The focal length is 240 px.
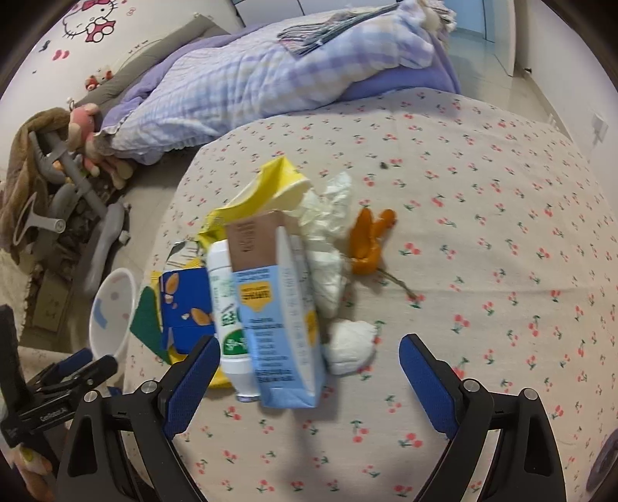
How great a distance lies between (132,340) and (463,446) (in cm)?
37.8

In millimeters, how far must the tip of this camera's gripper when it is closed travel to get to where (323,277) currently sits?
49

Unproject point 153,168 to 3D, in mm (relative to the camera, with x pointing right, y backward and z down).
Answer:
(-1029, -1199, -673)

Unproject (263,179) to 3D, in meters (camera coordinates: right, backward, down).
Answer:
(-0.042, -0.199, -0.083)

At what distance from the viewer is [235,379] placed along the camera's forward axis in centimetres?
14.6

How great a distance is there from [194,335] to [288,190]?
149mm

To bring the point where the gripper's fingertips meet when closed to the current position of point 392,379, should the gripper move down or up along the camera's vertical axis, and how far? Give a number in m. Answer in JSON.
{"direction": "down", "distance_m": 0.044}

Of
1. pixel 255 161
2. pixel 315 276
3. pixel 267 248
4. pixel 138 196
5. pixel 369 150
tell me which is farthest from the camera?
pixel 138 196

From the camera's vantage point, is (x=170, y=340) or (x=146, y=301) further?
(x=146, y=301)

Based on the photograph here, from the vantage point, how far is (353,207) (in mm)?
228

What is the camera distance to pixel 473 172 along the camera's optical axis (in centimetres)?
20.6

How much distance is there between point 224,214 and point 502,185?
29.4 cm

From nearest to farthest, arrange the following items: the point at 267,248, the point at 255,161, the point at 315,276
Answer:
the point at 267,248 < the point at 315,276 < the point at 255,161

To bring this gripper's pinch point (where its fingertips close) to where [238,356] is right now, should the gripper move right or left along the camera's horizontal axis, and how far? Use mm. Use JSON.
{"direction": "left", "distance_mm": 49}

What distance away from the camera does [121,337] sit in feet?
1.281

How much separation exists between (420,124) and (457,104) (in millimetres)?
87

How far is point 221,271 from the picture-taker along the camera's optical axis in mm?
152

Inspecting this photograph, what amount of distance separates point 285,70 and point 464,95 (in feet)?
0.984

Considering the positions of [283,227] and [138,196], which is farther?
[138,196]

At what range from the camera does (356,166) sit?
9.80 inches

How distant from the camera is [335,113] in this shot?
0.305m

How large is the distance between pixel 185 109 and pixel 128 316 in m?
0.564

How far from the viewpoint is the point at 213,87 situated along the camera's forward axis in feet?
1.336

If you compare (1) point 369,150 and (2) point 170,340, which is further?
(1) point 369,150

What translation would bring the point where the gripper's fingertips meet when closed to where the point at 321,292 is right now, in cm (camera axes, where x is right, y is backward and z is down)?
(0.6, -3.5, -2.2)

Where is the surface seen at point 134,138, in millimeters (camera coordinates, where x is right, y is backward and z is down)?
(-784, -718, -598)

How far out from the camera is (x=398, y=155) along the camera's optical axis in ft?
0.783
